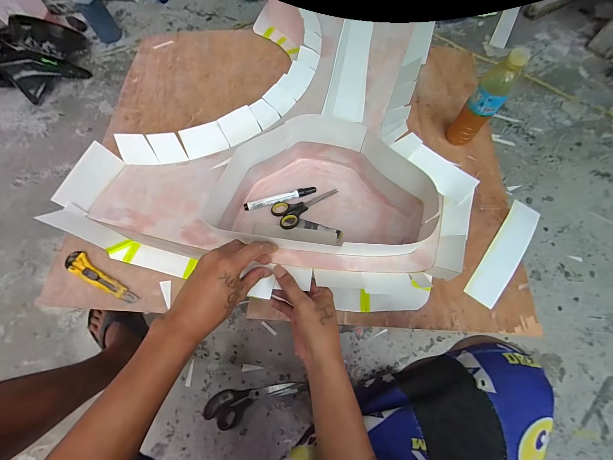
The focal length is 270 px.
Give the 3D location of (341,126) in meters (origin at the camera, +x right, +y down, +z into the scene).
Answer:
(0.060, -0.179, 0.463)

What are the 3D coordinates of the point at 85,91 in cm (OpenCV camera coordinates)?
(-85.8, -53.9, 103.8)

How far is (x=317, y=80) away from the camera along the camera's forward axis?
1.786 feet

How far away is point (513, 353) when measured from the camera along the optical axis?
291mm

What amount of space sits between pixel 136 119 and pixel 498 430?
884 millimetres

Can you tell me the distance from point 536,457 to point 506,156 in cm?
98.6

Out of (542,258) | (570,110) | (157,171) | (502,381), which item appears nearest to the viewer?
(502,381)

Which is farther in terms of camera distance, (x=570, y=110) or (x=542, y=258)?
(x=570, y=110)

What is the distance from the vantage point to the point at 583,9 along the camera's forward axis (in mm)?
1243

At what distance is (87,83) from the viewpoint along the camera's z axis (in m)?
1.042

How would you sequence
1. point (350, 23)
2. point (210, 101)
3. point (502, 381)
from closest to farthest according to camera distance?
point (502, 381), point (350, 23), point (210, 101)

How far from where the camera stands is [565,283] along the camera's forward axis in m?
0.758

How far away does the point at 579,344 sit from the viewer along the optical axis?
70.8 cm

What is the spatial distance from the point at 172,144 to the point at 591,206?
1.234 metres

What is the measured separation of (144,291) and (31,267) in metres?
0.559

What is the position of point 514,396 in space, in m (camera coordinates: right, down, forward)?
(0.210, 0.167, 0.270)

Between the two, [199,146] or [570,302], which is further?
[570,302]

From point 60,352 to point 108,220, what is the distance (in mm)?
524

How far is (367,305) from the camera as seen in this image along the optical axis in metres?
0.511

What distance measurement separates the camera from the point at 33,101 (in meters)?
0.990

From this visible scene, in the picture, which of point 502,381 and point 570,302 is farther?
point 570,302

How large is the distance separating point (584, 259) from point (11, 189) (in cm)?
180.8

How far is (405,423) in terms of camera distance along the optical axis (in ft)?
0.990
